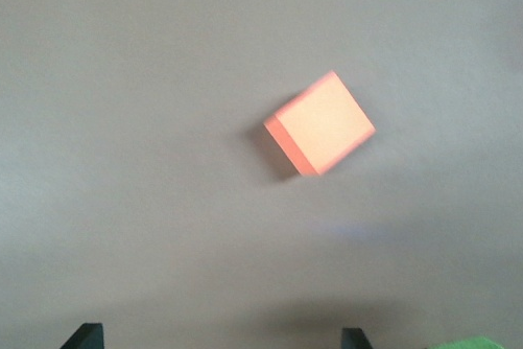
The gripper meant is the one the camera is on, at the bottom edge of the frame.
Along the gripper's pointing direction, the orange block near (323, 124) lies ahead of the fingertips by 17.9 centimeters.
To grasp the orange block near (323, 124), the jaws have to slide right.
